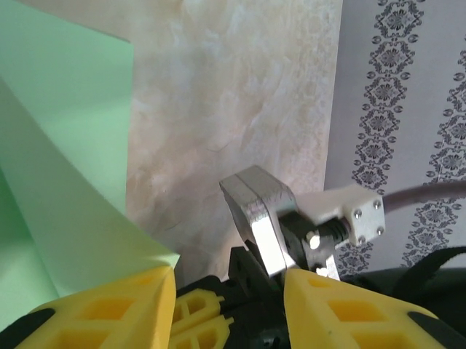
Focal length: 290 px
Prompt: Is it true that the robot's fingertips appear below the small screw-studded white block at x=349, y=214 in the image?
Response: Yes.

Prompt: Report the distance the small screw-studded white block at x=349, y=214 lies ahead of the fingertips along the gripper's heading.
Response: The remaining forward travel before the fingers are even with the small screw-studded white block at x=349, y=214 is 24 millimeters.

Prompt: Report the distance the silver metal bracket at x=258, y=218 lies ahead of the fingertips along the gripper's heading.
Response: The remaining forward travel before the fingers are even with the silver metal bracket at x=258, y=218 is 24 millimeters.

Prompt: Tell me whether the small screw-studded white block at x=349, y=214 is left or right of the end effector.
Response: From the hand's current position, the small screw-studded white block at x=349, y=214 is to the right.

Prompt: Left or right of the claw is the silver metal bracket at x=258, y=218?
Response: To line up with the silver metal bracket at x=258, y=218, the gripper must shift right.

